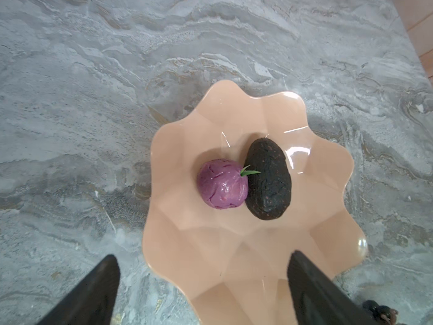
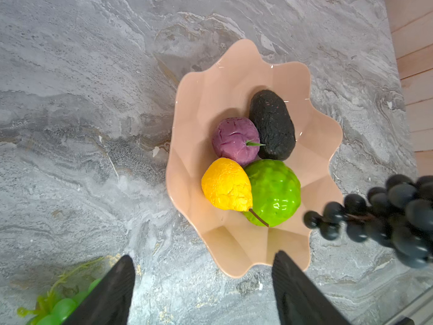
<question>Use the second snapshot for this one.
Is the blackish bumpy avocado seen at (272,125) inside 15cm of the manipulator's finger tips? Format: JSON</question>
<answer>{"estimate": false}</answer>
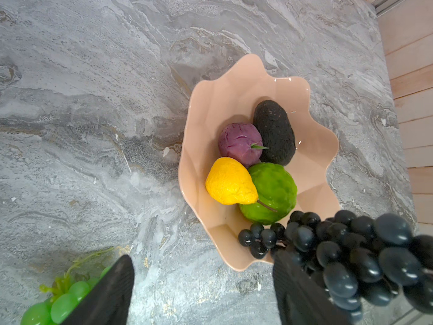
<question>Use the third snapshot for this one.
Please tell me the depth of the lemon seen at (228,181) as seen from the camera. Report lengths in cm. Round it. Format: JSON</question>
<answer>{"estimate_cm": 23}</answer>
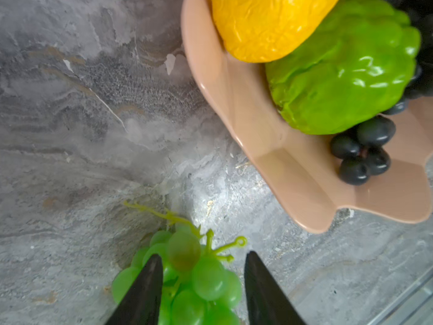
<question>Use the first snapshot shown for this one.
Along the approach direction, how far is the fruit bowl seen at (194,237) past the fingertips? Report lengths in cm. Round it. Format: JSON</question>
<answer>{"estimate_cm": 10}</answer>
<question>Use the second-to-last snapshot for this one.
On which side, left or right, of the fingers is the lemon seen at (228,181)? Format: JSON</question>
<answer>{"estimate": "right"}</answer>
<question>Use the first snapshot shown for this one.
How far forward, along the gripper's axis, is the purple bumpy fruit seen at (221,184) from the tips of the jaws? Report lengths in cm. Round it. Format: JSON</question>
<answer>{"estimate_cm": 11}</answer>
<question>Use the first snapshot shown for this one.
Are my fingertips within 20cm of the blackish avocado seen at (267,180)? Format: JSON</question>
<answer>{"estimate": true}</answer>
